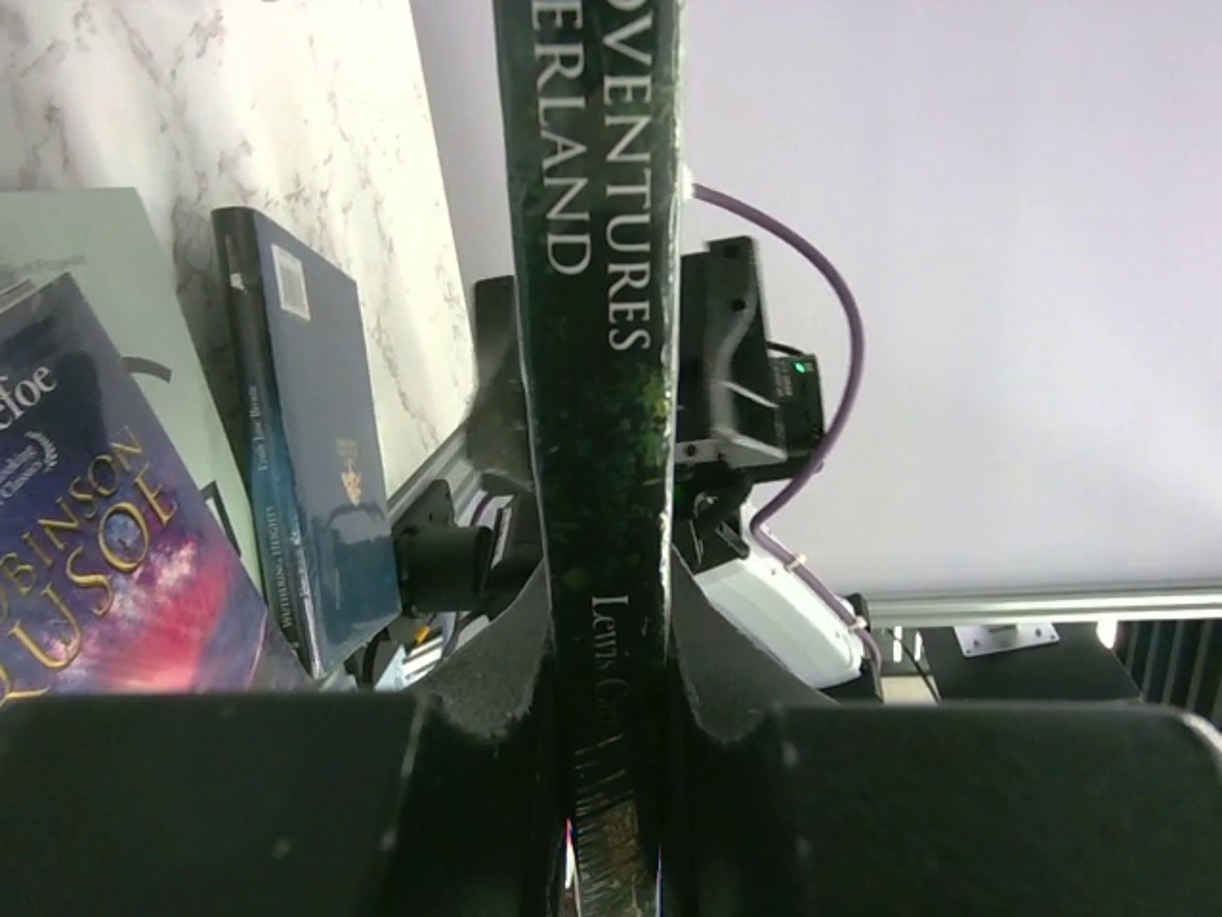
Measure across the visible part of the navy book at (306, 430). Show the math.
Physical span ≈ 21.5 cm
Opposite edges: (278, 226), (338, 663)
Apparent span = sqrt((338 - 278)^2 + (663 - 226)^2) = 441 px
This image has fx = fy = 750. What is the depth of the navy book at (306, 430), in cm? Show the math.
Distance from the camera = focal length * physical span / apparent span = 750 * 21.5 / 441 = 36.6 cm
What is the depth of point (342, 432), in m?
0.414
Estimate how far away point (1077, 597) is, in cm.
83.7
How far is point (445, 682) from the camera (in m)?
0.082
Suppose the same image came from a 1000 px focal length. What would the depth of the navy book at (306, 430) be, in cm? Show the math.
Distance from the camera = focal length * physical span / apparent span = 1000 * 21.5 / 441 = 48.8 cm
